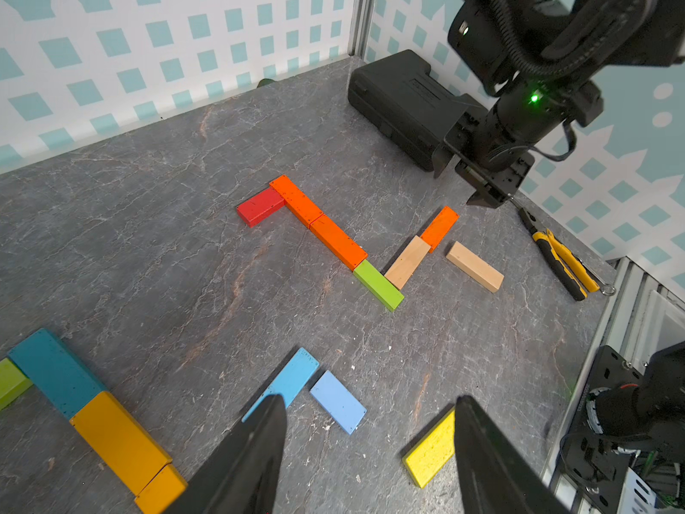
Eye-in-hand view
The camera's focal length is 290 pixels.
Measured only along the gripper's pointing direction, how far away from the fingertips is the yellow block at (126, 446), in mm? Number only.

91

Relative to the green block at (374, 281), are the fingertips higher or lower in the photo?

lower

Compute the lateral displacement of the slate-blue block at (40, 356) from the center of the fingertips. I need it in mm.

left: 310

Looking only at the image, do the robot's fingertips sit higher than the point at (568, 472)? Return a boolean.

true

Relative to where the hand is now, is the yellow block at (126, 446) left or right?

left

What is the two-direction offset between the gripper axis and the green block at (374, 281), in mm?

right: 9; down: 126

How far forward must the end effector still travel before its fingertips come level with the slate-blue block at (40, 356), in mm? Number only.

137

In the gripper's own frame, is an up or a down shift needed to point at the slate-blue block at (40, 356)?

down

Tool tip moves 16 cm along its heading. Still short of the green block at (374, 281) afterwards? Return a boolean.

true

